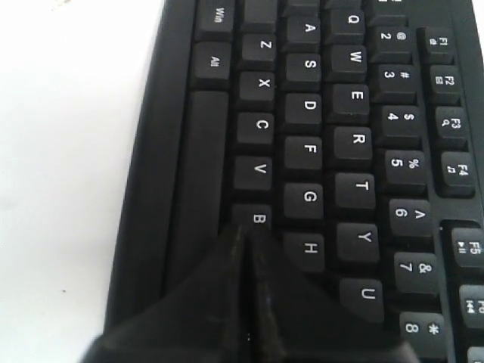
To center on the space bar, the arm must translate left.
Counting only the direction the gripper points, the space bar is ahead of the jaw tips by 3.1cm.
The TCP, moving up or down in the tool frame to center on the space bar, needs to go 1.8cm up.
